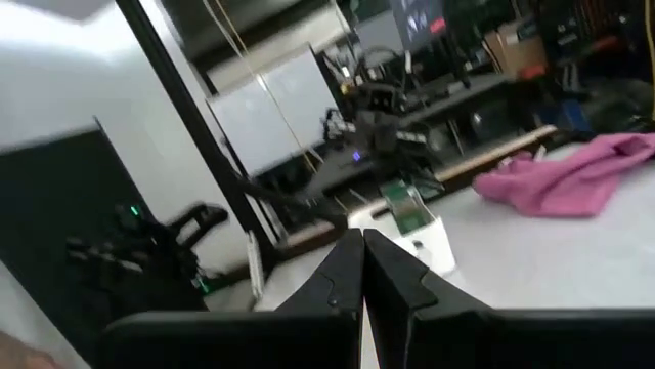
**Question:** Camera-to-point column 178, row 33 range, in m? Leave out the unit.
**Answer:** 3.31

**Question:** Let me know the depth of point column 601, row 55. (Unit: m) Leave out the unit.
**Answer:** 2.65

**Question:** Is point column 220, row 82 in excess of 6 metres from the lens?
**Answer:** No.

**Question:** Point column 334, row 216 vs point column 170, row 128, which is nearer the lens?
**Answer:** point column 334, row 216

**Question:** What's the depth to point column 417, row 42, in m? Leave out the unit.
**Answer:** 1.39

